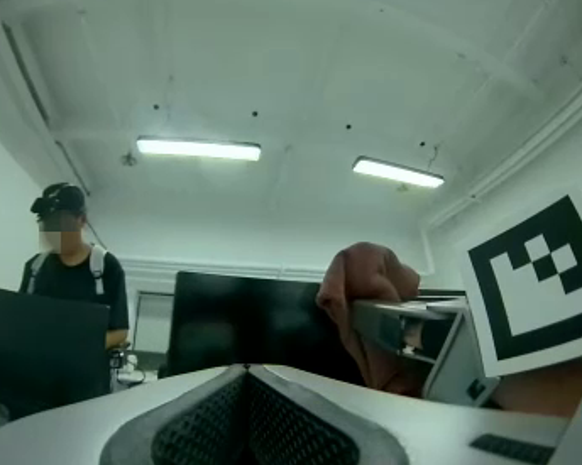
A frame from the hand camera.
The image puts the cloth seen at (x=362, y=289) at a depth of 0.2 m.
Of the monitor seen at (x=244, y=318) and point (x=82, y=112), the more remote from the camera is point (x=82, y=112).
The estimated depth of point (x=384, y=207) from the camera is 4.1 m.
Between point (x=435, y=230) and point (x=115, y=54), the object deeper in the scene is point (x=435, y=230).
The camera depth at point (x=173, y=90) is 2.2 m.
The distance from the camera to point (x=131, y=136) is 2.3 m.
